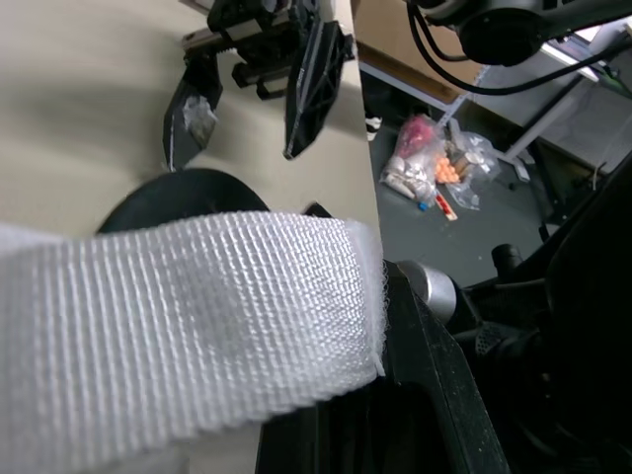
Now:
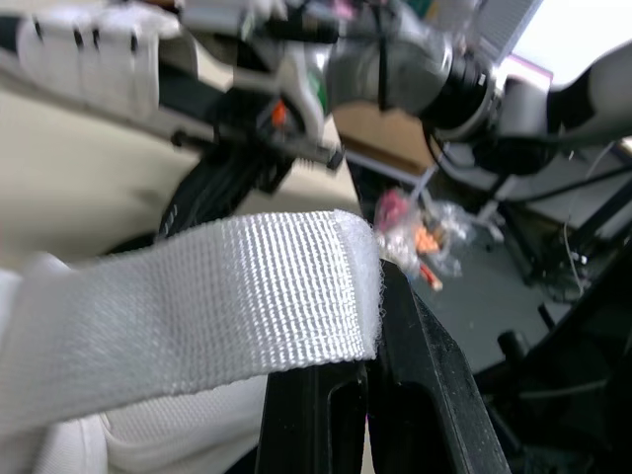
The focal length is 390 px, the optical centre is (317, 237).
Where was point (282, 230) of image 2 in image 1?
moved
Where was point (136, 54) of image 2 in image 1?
out of view
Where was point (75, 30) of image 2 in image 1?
out of view
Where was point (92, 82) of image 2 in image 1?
out of view
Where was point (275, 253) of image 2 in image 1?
moved
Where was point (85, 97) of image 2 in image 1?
out of view
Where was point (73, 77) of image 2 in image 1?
out of view
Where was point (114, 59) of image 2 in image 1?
out of view
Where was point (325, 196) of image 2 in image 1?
hidden
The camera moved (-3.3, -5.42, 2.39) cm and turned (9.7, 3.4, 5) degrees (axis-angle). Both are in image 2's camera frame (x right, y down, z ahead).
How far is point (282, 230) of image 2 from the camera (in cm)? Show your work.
Match in image 1: it moved, so can't triangulate
Estimated depth: about 6.0 cm
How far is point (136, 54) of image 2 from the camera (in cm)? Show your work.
Match in image 1: out of view, so can't triangulate
Estimated depth: about 29.5 cm
